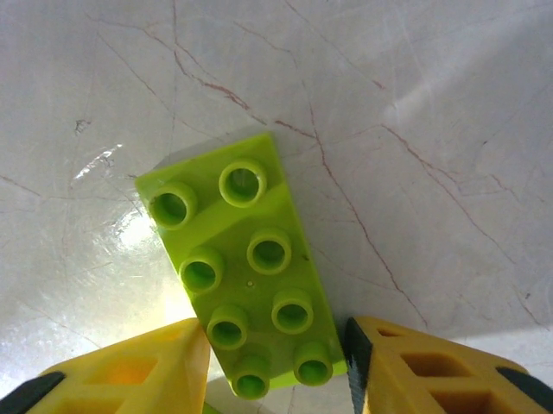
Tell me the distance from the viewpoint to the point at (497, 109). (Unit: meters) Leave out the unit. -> 0.074
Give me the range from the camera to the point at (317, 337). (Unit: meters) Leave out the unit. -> 0.084
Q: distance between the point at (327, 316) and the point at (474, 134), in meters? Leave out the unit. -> 0.054
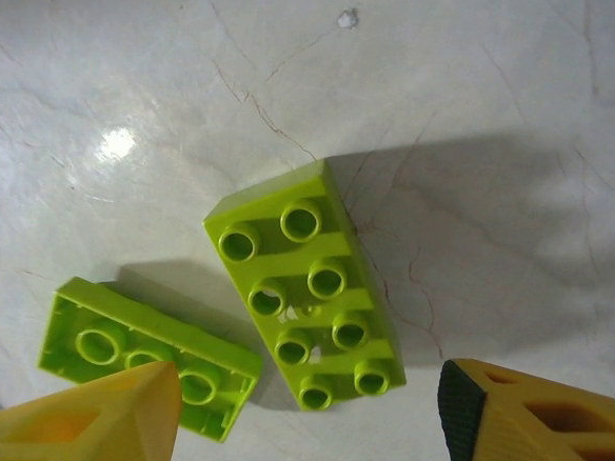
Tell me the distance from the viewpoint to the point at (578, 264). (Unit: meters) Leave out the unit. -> 0.117
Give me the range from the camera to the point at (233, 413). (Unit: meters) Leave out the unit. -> 0.130
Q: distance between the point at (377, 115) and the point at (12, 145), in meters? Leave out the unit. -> 0.103
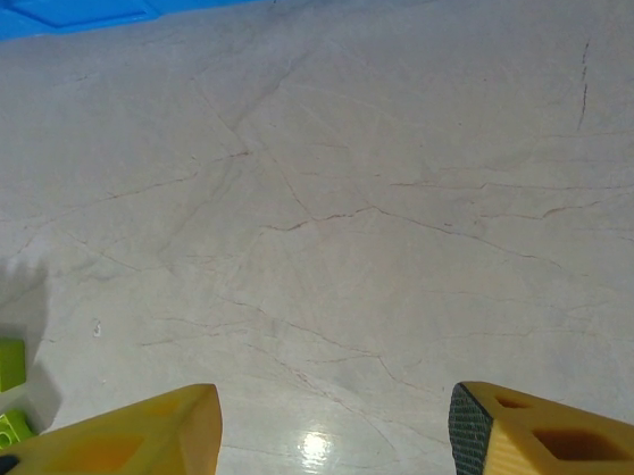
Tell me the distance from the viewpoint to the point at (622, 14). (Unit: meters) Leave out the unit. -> 0.216
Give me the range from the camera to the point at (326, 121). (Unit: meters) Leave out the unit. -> 0.257
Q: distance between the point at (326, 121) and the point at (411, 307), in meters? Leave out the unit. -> 0.117
